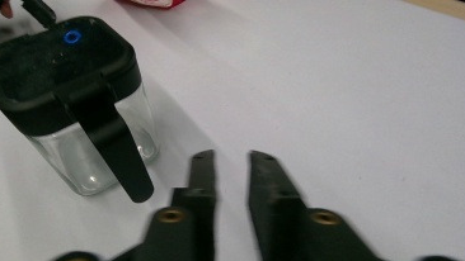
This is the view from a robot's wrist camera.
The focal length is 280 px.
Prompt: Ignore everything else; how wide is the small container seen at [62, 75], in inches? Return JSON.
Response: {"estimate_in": 2.7}

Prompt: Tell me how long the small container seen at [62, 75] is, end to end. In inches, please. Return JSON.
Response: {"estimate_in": 4.2}

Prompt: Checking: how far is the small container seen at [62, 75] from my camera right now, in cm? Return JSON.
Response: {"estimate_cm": 13.9}

